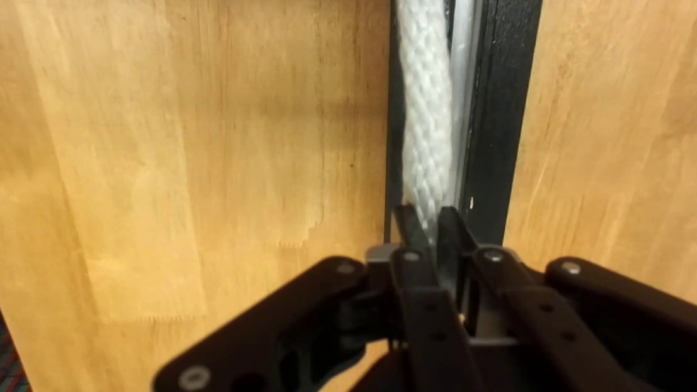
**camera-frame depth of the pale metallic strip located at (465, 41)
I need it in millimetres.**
Its depth is about 215 mm.

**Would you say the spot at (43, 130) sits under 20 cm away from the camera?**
No

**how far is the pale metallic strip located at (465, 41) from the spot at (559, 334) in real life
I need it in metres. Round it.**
Around 0.16 m, point to point.

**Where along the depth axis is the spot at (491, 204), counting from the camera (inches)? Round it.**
Approximately 10 in.

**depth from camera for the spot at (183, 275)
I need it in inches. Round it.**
13 in or so.

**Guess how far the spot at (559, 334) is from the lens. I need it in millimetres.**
Roughly 90 mm from the viewpoint.

